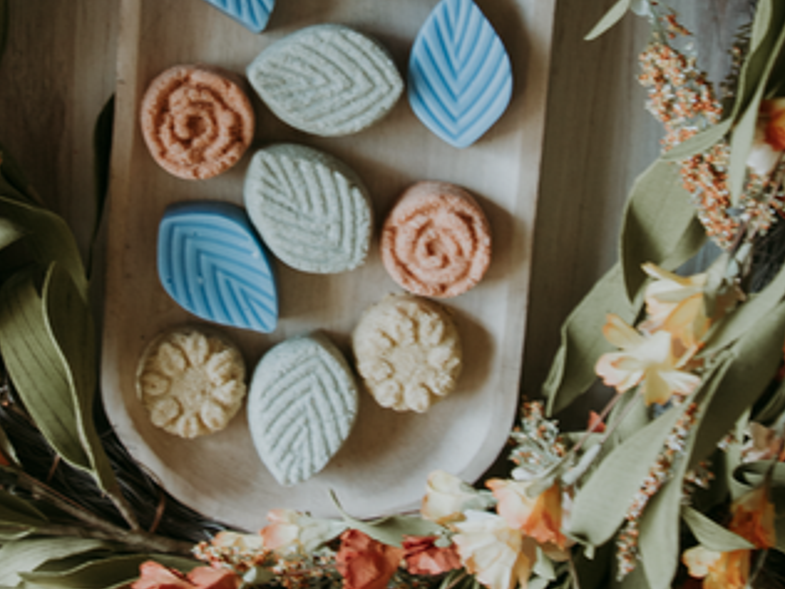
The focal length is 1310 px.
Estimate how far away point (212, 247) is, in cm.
47.8
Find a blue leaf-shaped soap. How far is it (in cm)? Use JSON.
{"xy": [458, 73], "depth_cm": 47.7}
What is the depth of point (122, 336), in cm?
48.4
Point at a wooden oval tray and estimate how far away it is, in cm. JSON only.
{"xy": [378, 157], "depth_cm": 49.3}
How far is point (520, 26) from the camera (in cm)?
48.6
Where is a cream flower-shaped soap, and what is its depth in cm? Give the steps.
Position in the image: (406, 354)
Opposite edges: (393, 296), (421, 411)
Size in the image = √((421 − 393)² + (411 − 296)²) = 118 px
True size ≈ 4.3 cm
Depth = focal length × true size / size in the image = 1310 × 4.3 / 118 = 47.7 cm
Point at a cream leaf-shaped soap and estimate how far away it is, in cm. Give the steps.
Position in the image: (301, 408)
Opposite edges: (289, 485), (314, 334)
Size in the image = √((314 − 289)² + (485 − 334)²) = 153 px
True size ≈ 5.6 cm
Depth = focal length × true size / size in the image = 1310 × 5.6 / 153 = 47.9 cm
